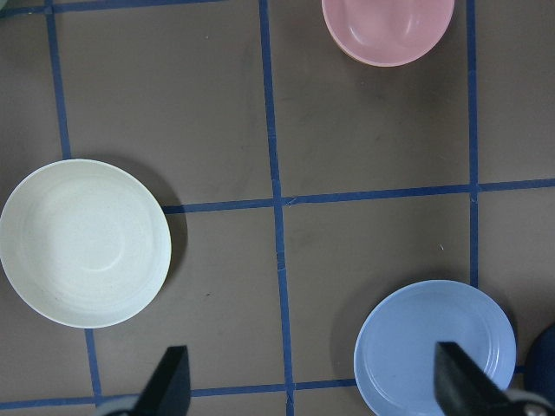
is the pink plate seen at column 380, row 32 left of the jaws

no

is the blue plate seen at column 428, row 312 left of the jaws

no

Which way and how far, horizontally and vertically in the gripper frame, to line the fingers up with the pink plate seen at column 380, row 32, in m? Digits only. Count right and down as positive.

[0.102, -0.231]

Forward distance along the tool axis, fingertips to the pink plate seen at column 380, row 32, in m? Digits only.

0.320

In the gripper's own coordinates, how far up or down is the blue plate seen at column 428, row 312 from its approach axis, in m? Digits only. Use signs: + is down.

0.104

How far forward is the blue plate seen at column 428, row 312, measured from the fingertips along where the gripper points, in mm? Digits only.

334

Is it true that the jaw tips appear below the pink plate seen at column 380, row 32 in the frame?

yes

